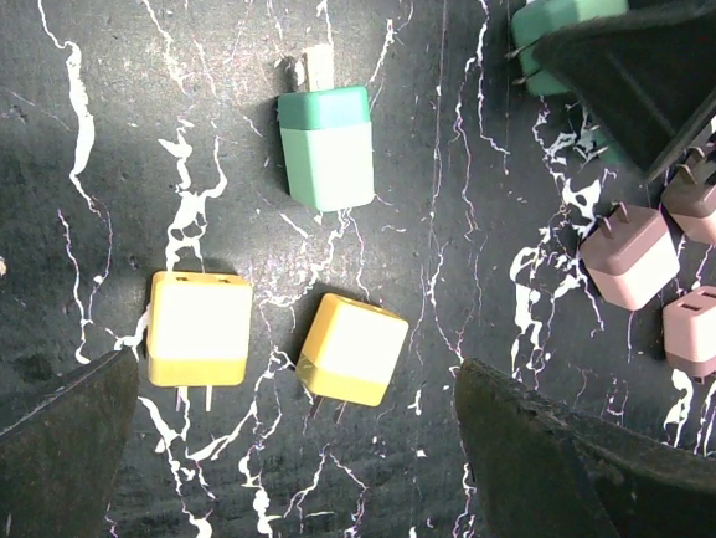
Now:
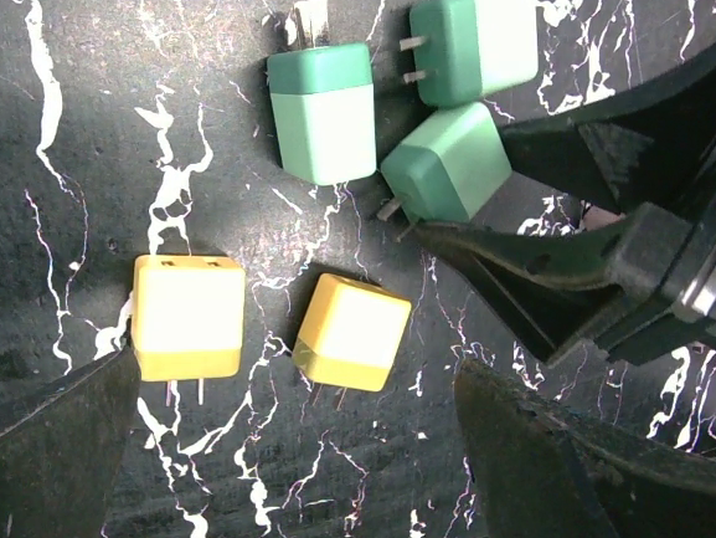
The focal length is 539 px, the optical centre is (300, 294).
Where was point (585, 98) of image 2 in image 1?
[578, 136]
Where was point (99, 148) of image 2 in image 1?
[125, 174]
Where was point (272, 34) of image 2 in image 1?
[283, 75]
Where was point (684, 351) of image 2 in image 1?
[686, 380]
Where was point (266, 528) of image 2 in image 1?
[267, 536]
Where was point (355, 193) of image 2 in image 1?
[358, 220]
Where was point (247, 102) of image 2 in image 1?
[259, 135]
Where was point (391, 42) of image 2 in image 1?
[392, 84]
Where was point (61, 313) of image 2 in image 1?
[84, 322]
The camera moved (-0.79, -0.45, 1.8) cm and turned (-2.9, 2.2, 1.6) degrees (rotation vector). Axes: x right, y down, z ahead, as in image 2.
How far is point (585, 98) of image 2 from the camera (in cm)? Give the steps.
In image 1: (578, 136)
Lens distortion: small
Corrected for the turn = (578, 136) rotated by (2.9, -2.2, -1.6) degrees = (552, 102)
Parallax in x = 552 - 585 = -33 px
Pixels from centre = 552 - 300 = 252 px
Depth = (focal length * move right - pixels from centre * move ahead) / parallax = (539 * (-0.79) - 252 * 1.8) / (-33) = (-425.81 - 453.6) / (-33) = -879.41 / (-33) = 26.6 cm
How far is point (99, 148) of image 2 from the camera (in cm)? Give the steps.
In image 1: (125, 174)
Lens distortion: small
Corrected for the turn = (125, 174) rotated by (2.9, -2.2, -1.6) degrees = (96, 149)
Parallax in x = 96 - 99 = -3 px, too small to triangulate
Estimated depth: about 19.7 cm
